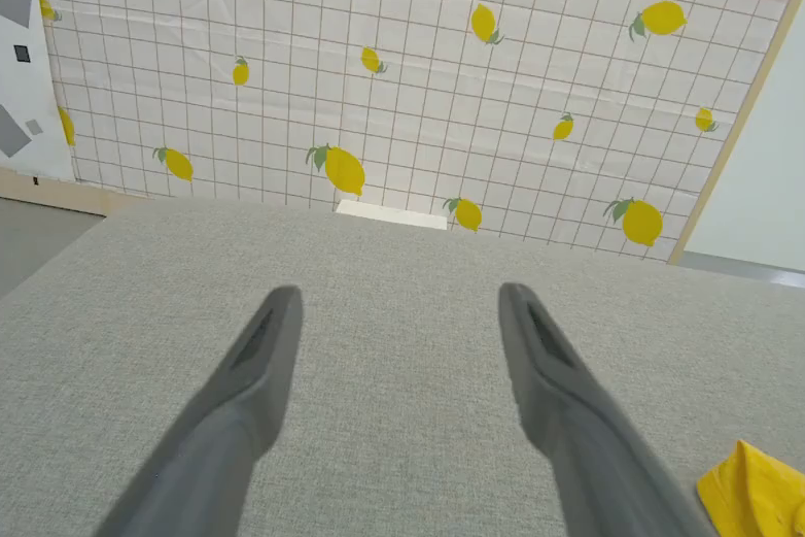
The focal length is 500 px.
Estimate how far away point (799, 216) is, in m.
1.109
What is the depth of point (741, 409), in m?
0.304
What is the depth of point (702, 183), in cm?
91.7
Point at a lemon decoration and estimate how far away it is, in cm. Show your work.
Location: (335, 161)
Endpoints: (318, 147), (361, 186)
Size in the image = √((361 − 318)² + (186 − 147)²) = 58 px
Actual size ≈ 11.2 cm
Distance from the camera = focal length × actual size ÷ size in the image = 500 × 11.2 ÷ 58 = 96.6 cm
